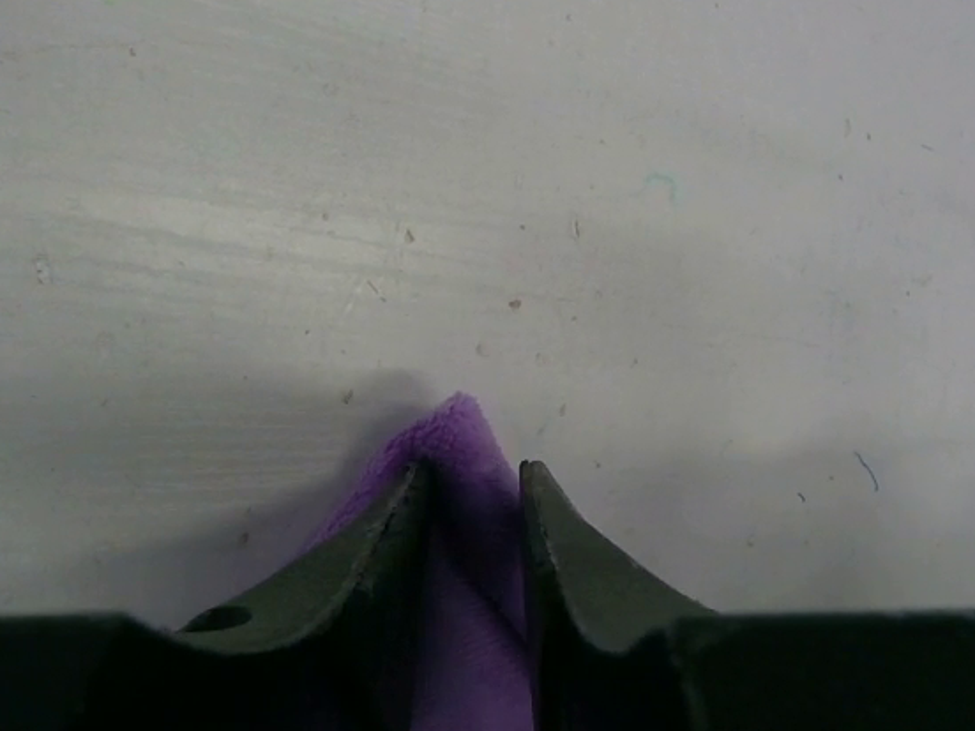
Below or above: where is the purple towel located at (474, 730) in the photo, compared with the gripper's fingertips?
below
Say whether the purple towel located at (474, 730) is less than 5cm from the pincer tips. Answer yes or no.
no
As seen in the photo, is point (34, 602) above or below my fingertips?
below
